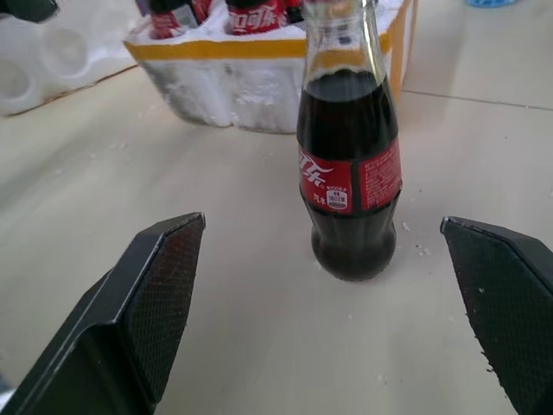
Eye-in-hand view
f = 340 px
Q: Which of the two, the spot at pixel (137, 131) or the spot at pixel (537, 291), is further from the camera? Format: JSON
A: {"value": "spot at pixel (137, 131)"}
Q: Less than 30 cm from the camera: is that where the spot at pixel (314, 124) is? Format: JSON
A: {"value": true}
Q: Is the spot at pixel (150, 300) more in the foreground than the spot at pixel (364, 42)? Format: JSON
A: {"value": true}
Q: Find which of the spot at pixel (341, 275) and the spot at pixel (483, 329) lies farther from the camera. Format: JSON
A: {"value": "spot at pixel (341, 275)"}
